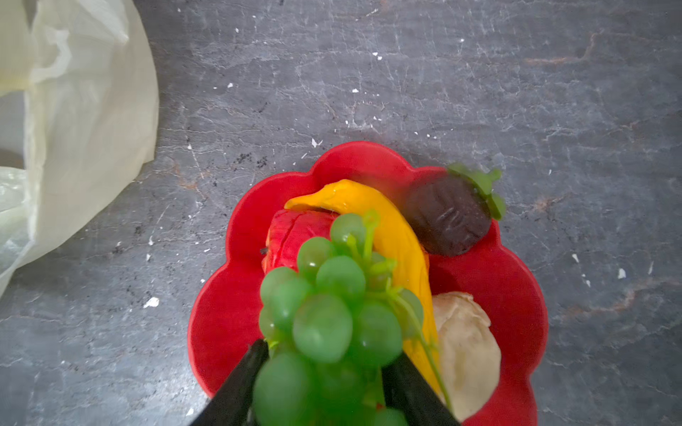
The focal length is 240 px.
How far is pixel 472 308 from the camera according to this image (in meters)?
0.17

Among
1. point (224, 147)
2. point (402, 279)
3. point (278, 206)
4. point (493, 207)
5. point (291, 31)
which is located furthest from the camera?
point (291, 31)

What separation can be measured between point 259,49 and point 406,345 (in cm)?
31.0

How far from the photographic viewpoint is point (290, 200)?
197mm

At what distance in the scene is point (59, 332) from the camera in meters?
0.20

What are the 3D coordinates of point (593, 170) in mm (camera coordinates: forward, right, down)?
(264, 295, -44)

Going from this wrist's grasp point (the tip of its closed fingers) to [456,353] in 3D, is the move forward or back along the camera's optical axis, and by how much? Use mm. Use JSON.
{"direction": "forward", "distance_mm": 56}

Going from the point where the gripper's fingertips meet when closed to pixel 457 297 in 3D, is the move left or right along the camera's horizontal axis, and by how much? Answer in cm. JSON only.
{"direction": "right", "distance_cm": 10.1}

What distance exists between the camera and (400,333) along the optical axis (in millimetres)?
78

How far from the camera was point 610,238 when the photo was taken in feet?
0.81

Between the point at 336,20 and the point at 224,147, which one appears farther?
the point at 336,20

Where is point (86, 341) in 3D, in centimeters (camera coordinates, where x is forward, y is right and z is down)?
(20.5, -20.6, 10.4)

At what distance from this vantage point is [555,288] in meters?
0.23

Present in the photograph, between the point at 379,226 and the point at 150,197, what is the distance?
22.2 cm

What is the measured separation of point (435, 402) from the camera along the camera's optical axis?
2.42 inches

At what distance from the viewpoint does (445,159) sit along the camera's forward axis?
0.26 metres

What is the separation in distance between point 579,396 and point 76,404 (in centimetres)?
43.2

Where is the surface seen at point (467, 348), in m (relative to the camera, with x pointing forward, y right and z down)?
(0.152, 0.090, 0.081)

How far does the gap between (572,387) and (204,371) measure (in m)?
0.31

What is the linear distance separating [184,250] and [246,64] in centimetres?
20.1

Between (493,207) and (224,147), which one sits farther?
(224,147)

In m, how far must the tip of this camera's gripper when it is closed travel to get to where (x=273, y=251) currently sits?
0.08

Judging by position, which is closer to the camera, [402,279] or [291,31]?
[402,279]

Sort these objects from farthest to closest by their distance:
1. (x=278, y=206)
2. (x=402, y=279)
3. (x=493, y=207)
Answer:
1. (x=278, y=206)
2. (x=493, y=207)
3. (x=402, y=279)

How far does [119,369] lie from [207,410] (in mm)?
217

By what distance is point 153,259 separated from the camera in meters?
0.22

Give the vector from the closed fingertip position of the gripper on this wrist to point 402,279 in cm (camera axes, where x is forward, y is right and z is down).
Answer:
(4.5, 4.6, -1.4)
